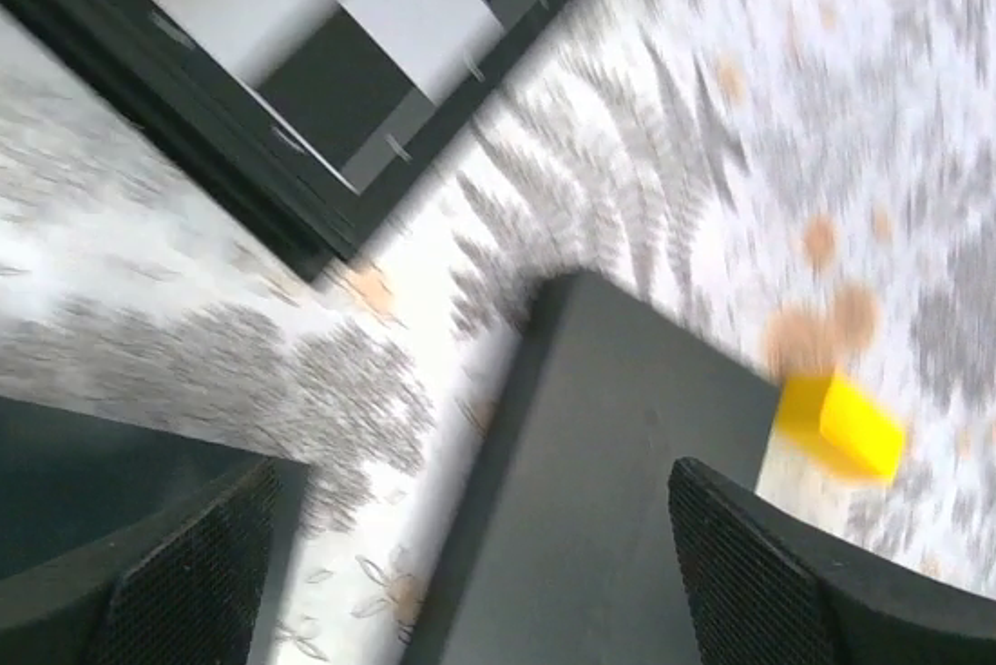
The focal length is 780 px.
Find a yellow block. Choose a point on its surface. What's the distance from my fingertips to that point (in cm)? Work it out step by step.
Where the fingertips would meet: pixel (477, 465), depth ≈ 14.9 cm
Yellow block: pixel (833, 423), depth ≈ 30.3 cm
Forward = object depth - fingertip depth = 30.3 - 14.9 = 15.4 cm
Right of the fingertips ≈ 13.7 cm
Down from the fingertips ≈ 0.3 cm
Total distance = √(forward² + right² + down²) = √(15.4² + 13.7² + 0.3²) = 20.6 cm
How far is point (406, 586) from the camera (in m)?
0.240
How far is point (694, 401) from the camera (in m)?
0.267
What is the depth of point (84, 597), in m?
0.080
